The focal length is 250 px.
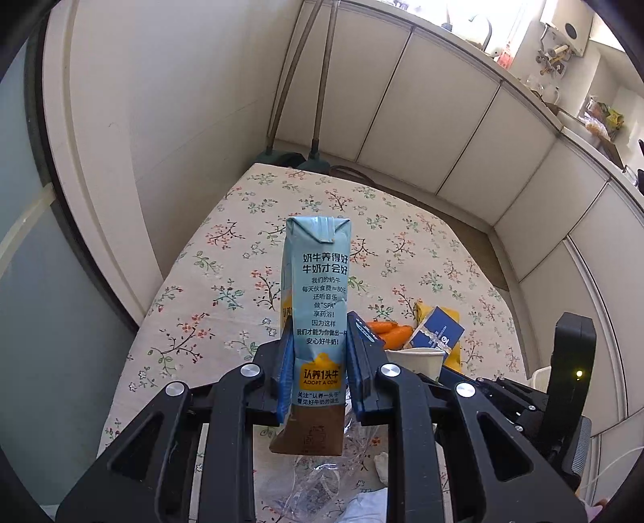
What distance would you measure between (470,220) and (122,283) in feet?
4.468

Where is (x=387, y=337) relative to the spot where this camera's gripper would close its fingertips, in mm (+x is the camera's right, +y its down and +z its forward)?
(79, 55, 153)

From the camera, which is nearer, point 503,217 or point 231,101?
point 231,101

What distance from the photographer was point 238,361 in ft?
0.770

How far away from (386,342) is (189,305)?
235 mm

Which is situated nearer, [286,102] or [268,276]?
[268,276]

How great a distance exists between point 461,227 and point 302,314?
1.237 meters

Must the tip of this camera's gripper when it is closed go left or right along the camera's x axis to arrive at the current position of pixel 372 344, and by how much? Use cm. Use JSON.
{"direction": "right", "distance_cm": 2.1}

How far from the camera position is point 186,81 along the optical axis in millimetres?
300

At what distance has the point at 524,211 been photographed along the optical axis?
0.866 m

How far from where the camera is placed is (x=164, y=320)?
0.230 metres

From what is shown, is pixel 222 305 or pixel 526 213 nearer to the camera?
pixel 222 305

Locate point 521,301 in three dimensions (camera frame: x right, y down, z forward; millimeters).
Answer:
(869, 166, 811)

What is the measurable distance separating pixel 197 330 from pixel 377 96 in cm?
93.4

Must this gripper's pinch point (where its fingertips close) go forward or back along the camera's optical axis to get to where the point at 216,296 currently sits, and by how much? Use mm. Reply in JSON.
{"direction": "forward", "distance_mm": 140}

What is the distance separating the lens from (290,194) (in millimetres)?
426

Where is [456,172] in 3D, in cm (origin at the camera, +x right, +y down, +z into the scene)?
(59.6, -39.8, 93.1)

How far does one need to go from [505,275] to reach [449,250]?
2.632 feet

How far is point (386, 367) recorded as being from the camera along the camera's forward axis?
0.254 feet

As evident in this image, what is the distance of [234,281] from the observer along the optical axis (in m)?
0.292

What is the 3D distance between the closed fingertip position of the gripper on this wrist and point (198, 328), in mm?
178

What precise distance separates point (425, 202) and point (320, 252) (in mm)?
1154

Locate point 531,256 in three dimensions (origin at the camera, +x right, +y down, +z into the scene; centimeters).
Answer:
(90.2, -2.9, 78.8)

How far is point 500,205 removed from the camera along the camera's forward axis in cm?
98.7

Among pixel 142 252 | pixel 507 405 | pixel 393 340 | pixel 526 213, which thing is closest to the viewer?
pixel 507 405

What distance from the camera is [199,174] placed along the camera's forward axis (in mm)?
514

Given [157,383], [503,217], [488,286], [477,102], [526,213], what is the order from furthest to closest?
[503,217] → [526,213] → [477,102] → [488,286] → [157,383]
